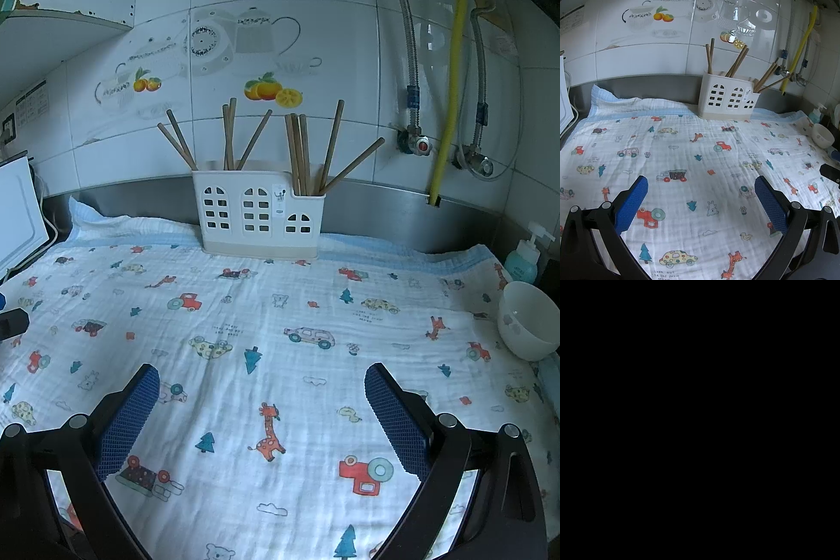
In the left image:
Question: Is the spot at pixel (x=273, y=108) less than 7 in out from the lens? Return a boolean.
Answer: False

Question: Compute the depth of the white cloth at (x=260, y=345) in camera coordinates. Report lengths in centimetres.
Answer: 27.1 cm

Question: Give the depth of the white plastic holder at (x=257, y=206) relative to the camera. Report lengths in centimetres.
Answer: 36.9 cm

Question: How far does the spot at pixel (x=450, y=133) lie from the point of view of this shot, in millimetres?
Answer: 341 mm

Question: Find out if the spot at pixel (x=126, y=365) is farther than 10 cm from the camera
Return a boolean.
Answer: True

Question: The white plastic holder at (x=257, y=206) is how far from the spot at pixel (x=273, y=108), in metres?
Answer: 0.193 m

